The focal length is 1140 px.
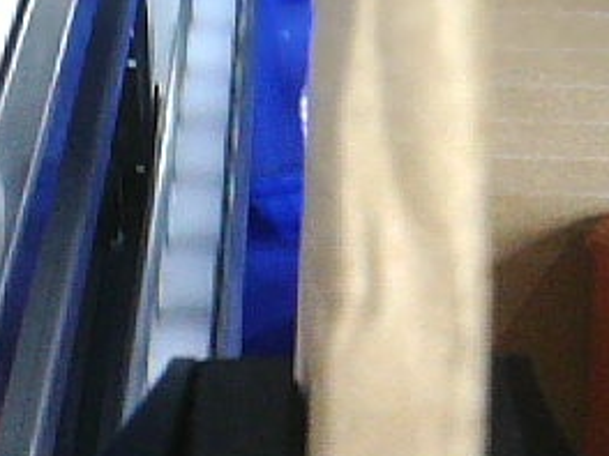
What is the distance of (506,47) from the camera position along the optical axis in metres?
0.26

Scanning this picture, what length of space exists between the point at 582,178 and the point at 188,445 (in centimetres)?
18.6

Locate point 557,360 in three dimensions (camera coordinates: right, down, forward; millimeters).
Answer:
(60, 31, 273)

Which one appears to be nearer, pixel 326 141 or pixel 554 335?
pixel 326 141

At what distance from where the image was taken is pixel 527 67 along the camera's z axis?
26.3 cm

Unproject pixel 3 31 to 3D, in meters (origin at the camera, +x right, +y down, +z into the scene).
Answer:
(-0.139, -0.091, 0.524)

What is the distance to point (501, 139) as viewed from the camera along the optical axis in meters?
0.27

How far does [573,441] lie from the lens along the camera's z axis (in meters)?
0.28

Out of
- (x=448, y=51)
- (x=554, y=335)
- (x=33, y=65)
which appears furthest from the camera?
(x=33, y=65)

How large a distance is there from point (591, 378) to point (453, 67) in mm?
209

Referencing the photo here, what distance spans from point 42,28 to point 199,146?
90mm

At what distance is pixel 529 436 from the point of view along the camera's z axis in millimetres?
97

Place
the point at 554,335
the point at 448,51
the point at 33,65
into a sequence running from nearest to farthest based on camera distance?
the point at 448,51, the point at 554,335, the point at 33,65

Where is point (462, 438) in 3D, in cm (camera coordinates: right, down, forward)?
(1.0, 1.4, 7.7)

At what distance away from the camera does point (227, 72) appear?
560mm

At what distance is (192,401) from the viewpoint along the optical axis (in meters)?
0.10

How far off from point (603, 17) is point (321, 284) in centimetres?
20.2

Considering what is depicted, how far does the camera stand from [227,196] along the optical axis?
0.52 meters

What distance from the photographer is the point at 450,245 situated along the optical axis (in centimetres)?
7.5

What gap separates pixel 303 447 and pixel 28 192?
0.39m
